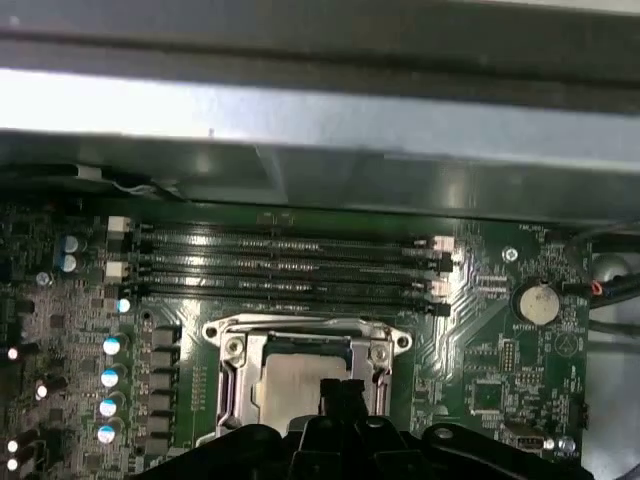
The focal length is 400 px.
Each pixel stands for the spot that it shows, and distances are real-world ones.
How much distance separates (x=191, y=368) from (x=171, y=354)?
1.2 cm

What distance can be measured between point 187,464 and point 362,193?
4.04 inches

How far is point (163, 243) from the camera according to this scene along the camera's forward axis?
7.50 inches

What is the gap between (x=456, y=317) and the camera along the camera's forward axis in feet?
0.649

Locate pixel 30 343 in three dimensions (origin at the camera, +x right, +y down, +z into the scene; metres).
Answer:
(-0.137, 0.047, 0.188)

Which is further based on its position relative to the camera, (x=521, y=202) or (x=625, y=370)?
(x=625, y=370)

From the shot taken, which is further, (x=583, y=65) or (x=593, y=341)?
(x=593, y=341)

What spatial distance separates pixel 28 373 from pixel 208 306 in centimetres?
9.2

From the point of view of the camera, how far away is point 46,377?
189 millimetres

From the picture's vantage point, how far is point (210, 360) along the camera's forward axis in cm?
19.3

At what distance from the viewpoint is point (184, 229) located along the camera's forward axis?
19.2 cm

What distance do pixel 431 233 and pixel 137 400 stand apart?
0.165 meters

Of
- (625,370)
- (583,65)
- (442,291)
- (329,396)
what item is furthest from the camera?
(625,370)

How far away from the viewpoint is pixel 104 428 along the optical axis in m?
0.181

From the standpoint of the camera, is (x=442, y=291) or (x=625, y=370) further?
(x=625, y=370)

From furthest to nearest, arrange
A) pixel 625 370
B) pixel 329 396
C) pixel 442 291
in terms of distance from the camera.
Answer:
pixel 625 370
pixel 442 291
pixel 329 396

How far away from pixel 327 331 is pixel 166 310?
7.9cm

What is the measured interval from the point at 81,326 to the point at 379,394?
0.484 ft

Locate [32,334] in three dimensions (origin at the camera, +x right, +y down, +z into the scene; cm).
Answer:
(-13.8, 4.4, 19.0)

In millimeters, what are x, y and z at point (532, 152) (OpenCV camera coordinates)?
(26, -11, 48)

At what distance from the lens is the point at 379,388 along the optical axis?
0.621ft

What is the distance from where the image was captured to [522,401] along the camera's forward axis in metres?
0.199

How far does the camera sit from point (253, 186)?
155 millimetres
